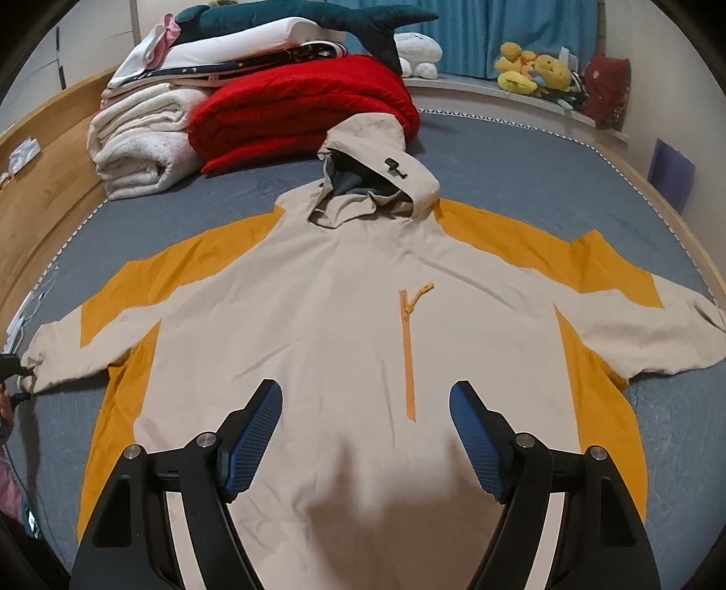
the grey bed located at (544, 181) z-depth (cm)	50.4
the red blanket located at (299, 108) depth estimate (cm)	48.6
sensor-to-jacket located at (344, 327) distance (cm)	27.9
the grey bed located at (544, 181) ↔ the surface at (385, 90) distance (cm)	41.2
the surface at (280, 76) camera range (cm)	43.7
3D dist the red blanket located at (299, 108) to the jacket located at (344, 327) (cm)	51.2
depth of the surface at (229, 248) (cm)	38.2
the surface at (373, 168) camera depth (cm)	38.6
